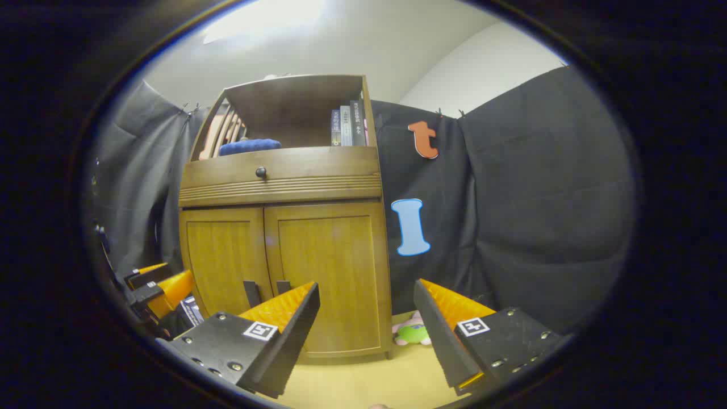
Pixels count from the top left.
Measured from the camera, pixel [337, 142] is 540 millimeters away.
The nearer to the camera, of pixel [245, 266] and pixel [458, 237], is pixel [245, 266].
Pixel [479, 163] has a depth from the camera of 909 millimeters.
Pixel [479, 163] lies at a distance from pixel [417, 191] of about 485 millimeters.
Looking at pixel [417, 191] and pixel [260, 223], the one further back is pixel [417, 191].
The distance from the camera to pixel [272, 283] is 344 millimeters.
The direct distance between pixel [260, 223] and pixel [458, 237] works out to 928 millimeters.
